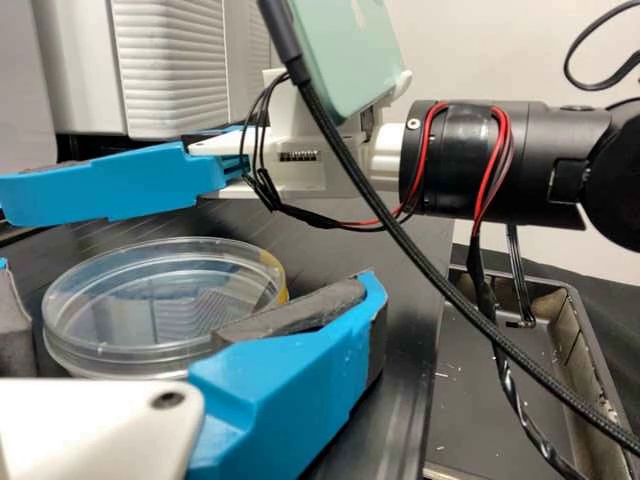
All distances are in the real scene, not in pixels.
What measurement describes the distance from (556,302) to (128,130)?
1.500 feet

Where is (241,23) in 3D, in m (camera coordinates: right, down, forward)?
(-0.082, -0.234, 0.496)

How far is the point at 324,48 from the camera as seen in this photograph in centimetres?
14.5

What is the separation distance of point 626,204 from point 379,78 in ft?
0.36

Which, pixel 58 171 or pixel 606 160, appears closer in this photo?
pixel 606 160

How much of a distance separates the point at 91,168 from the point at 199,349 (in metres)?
0.12

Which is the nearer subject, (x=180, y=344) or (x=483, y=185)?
(x=180, y=344)

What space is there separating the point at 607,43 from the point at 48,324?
652mm

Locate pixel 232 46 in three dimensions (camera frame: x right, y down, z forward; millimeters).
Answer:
(-89, -202, 480)

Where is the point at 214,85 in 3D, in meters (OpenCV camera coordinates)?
(-0.101, -0.150, 0.448)

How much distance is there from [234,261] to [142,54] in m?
0.23

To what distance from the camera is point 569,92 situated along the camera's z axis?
574mm

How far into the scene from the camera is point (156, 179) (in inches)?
8.92

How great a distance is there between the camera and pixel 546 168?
0.18 metres

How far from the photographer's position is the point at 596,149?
0.575 ft

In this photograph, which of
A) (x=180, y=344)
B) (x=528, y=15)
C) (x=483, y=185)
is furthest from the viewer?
(x=528, y=15)

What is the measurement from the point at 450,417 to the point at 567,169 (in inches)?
9.77

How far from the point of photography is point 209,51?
1.408 feet

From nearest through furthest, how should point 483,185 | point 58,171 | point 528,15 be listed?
point 483,185
point 58,171
point 528,15

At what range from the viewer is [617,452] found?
27.8cm

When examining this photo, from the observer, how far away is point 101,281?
197 mm

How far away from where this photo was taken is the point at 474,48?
1.933 ft
